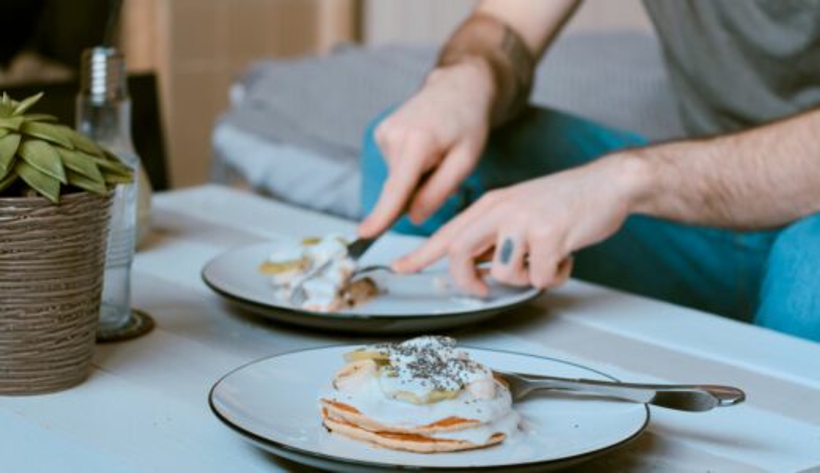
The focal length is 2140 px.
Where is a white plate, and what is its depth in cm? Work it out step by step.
Location: (372, 314)
Edge pixels: (202, 276), (536, 295)
Apparent span = √((536 − 202)² + (295 − 276)²) = 335 px
Physical span ≈ 25.1 cm
Depth = focal length × physical span / apparent span = 2140 × 25.1 / 335 = 160.3 cm
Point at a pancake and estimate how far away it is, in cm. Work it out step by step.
Location: (418, 398)
Edge pixels: (319, 396), (518, 413)
Apparent span = √((518 − 319)² + (413 − 396)²) = 200 px
Physical span ≈ 12.0 cm
Depth = focal length × physical span / apparent span = 2140 × 12.0 / 200 = 128.4 cm
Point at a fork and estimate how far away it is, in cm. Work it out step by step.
Location: (629, 390)
Edge pixels: (494, 371), (743, 399)
Apparent span = √((743 − 494)² + (399 − 371)²) = 251 px
Physical span ≈ 15.7 cm
Depth = focal length × physical span / apparent span = 2140 × 15.7 / 251 = 133.9 cm
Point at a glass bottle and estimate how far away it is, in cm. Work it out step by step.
Location: (123, 224)
Edge pixels: (104, 48), (126, 338)
Apparent span = √((126 − 104)² + (338 − 48)²) = 291 px
Physical span ≈ 22.3 cm
Depth = focal length × physical span / apparent span = 2140 × 22.3 / 291 = 164.0 cm
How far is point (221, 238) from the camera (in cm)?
184.0
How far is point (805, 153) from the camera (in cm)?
171.1
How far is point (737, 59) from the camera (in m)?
2.080
